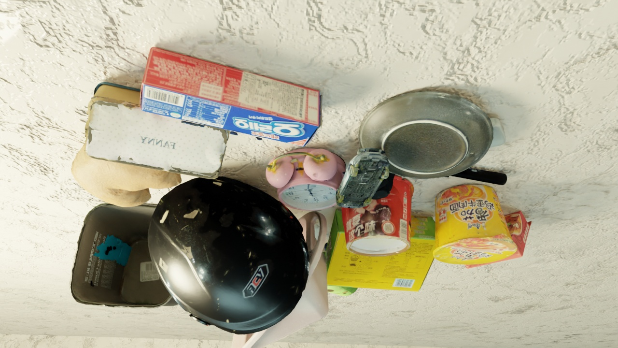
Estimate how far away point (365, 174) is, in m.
0.625
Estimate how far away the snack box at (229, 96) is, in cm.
52.9
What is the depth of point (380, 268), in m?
0.870
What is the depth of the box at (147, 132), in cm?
56.3
